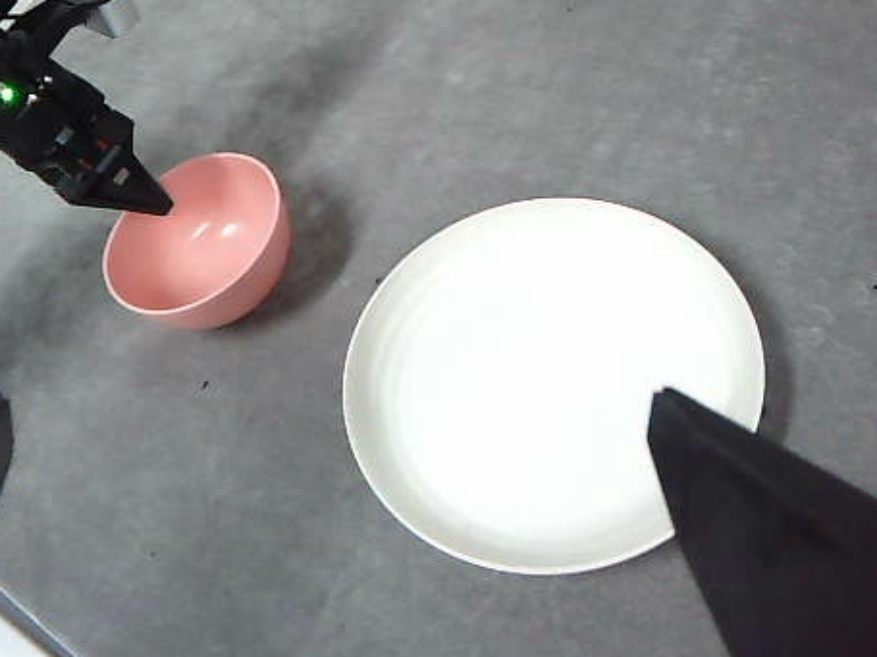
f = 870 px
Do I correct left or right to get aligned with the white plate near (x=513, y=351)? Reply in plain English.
Relative to the end effector, the white plate falls on the right.
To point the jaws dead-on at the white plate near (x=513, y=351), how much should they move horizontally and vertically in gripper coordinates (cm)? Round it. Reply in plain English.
The in-plane displacement from the gripper axis to the white plate near (x=513, y=351) amounts to 10 cm right and 16 cm down.
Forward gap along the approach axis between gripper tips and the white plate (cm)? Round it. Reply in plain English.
Only counting the approach direction, the white plate is forward of the fingertip plane by 29 cm.
